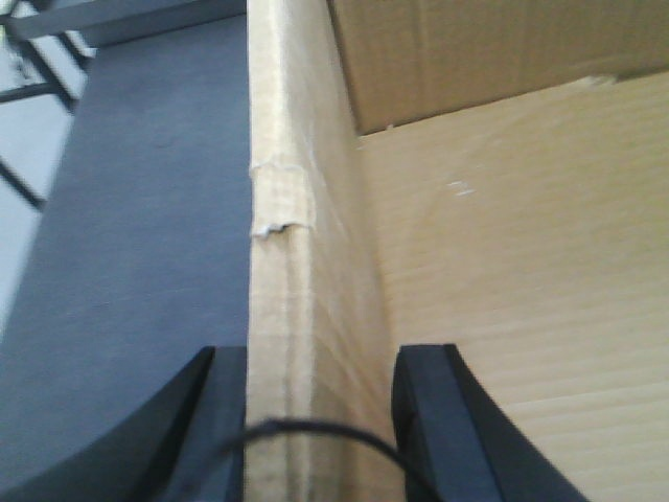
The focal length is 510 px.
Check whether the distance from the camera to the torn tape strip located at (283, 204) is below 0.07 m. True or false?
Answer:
False.
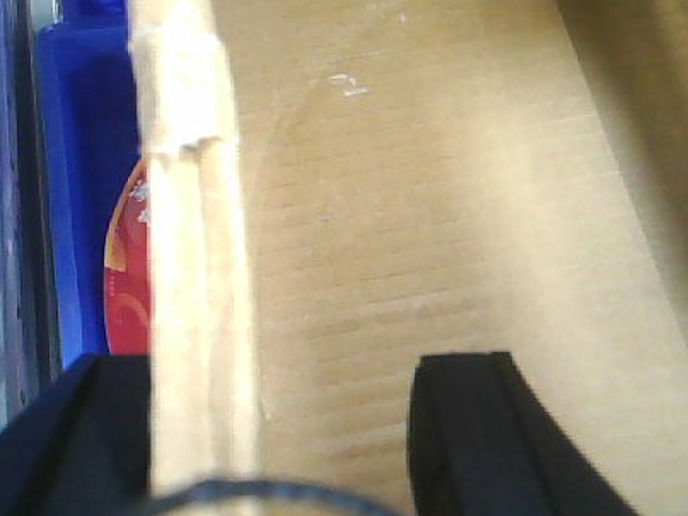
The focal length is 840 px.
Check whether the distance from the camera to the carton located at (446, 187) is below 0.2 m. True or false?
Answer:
False.
